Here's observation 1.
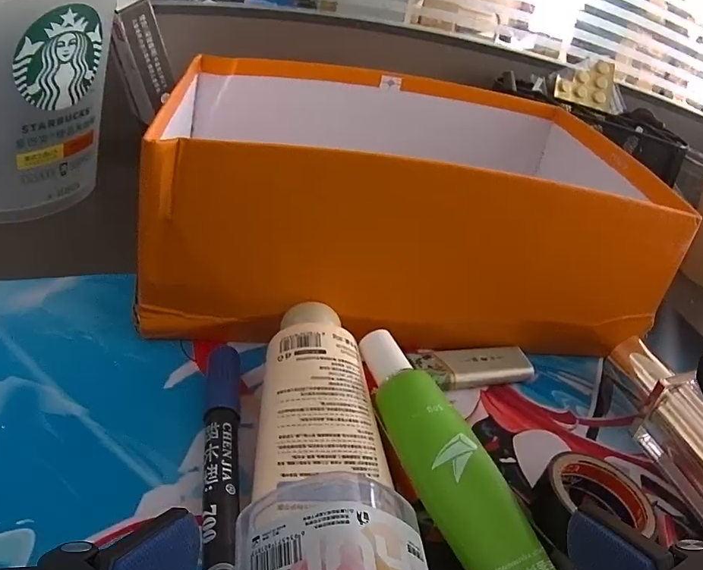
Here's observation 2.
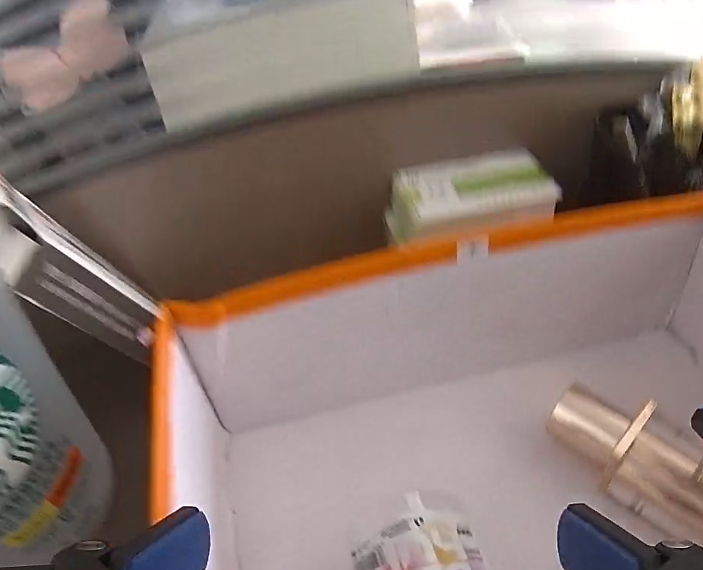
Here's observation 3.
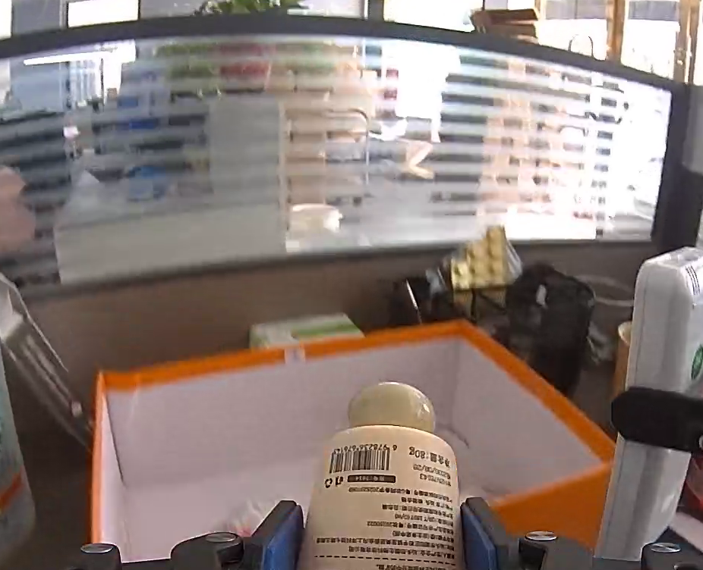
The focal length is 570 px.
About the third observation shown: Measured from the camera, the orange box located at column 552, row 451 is 13.7 in away.
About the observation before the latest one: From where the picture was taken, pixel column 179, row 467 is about 8.0 in away.
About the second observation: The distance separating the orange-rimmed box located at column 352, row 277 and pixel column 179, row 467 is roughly 4.3 in.
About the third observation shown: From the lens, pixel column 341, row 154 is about 19.8 in away.
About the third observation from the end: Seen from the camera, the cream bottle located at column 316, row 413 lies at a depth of 8.1 in.
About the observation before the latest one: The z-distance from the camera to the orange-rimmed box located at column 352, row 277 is 9.8 in.
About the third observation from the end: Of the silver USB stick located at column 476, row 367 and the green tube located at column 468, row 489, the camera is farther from the silver USB stick.
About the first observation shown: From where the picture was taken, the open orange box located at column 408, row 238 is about 10.0 in away.
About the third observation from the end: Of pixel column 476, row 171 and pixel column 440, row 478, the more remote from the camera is pixel column 476, row 171.
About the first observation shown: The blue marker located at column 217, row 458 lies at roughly 8.0 in from the camera.
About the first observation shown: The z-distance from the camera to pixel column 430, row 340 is 11.3 in.
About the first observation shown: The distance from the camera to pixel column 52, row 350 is 9.9 in.
